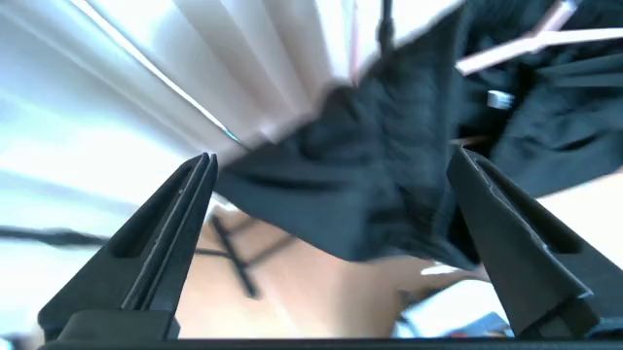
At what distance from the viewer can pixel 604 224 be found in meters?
1.07
